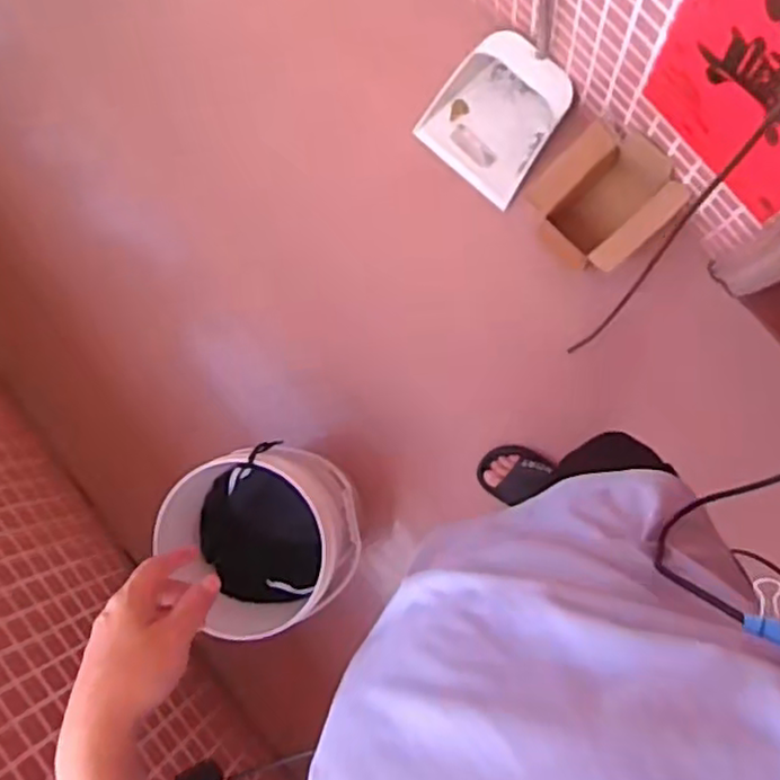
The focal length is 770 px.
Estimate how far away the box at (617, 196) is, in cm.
144.1
